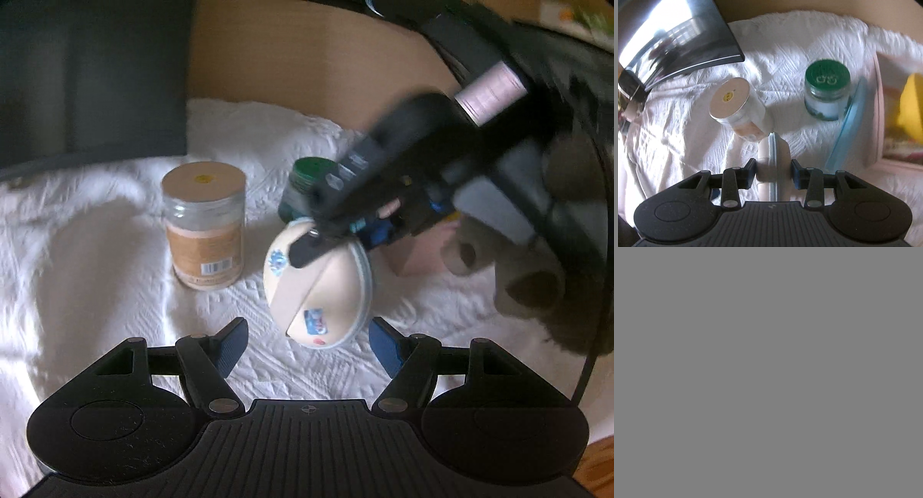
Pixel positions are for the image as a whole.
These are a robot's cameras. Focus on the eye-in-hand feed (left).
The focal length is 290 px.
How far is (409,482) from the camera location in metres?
0.036

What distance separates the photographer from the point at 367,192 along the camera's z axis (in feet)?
0.403

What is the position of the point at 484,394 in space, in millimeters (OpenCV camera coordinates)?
(47, 36, 57)

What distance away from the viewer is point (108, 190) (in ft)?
1.025

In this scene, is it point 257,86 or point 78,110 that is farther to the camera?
point 257,86

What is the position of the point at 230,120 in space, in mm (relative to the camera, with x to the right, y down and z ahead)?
(-106, -190, 365)

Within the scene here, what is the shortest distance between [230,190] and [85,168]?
0.275m

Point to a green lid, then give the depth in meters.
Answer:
[313,167], 0.313 meters

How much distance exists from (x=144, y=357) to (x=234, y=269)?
189mm

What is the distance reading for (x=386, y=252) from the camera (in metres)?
0.336

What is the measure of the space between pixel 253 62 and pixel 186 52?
0.156 metres

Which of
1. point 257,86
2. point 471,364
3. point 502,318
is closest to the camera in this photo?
point 471,364

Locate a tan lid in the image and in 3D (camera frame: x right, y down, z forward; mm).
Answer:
[203, 181], at (-84, -61, 223)

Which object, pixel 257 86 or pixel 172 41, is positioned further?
pixel 257 86

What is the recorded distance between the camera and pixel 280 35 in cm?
32.8

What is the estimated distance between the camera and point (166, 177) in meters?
0.219

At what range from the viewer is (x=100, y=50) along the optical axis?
18.1cm

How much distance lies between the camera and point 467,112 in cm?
8.8

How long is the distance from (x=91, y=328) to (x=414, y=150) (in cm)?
27.4
